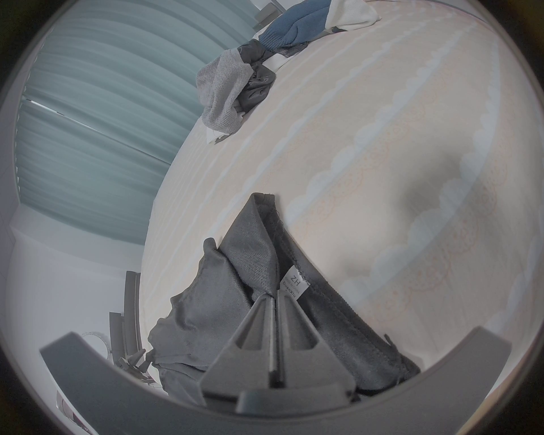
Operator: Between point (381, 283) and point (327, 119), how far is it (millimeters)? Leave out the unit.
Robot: 146
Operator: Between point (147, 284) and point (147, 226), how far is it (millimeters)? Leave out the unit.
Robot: 1730
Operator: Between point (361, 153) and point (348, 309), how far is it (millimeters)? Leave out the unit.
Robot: 108
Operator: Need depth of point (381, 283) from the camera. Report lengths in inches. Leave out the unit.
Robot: 2.6
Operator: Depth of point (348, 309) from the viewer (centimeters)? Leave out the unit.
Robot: 7.3
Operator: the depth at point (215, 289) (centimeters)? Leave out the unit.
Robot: 15.2
